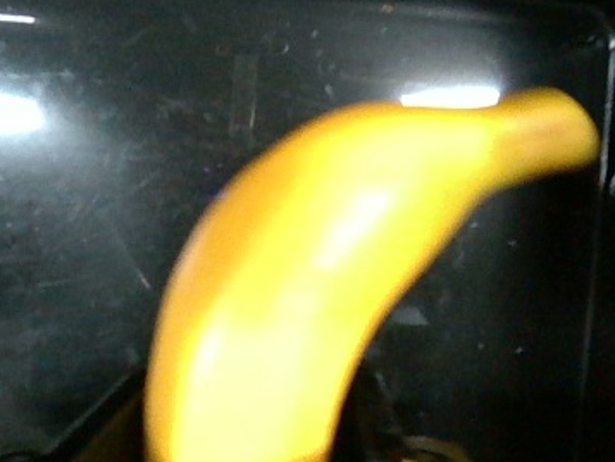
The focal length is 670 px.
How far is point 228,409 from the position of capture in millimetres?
119

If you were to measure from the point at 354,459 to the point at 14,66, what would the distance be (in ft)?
0.367

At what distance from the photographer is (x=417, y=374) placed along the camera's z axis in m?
0.159

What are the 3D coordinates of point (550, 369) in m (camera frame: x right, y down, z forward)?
(0.057, 0.032, 0.161)

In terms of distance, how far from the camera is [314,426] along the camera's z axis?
0.124 metres

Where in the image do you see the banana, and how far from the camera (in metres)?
(304,278), 0.120 metres

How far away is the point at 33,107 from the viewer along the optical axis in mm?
147

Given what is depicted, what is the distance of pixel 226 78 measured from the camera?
0.150 metres

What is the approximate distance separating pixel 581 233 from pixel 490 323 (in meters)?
0.030

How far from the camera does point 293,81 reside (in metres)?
0.151

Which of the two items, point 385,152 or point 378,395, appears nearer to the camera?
point 385,152

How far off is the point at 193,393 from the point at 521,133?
8.3 centimetres

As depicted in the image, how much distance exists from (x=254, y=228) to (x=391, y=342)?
53 mm

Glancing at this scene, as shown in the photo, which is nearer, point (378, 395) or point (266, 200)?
point (266, 200)

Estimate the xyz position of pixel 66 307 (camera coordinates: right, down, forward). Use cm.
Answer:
(-5.5, 1.7, 15.2)

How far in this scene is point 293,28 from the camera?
5.89 inches

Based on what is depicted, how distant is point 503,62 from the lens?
0.154m
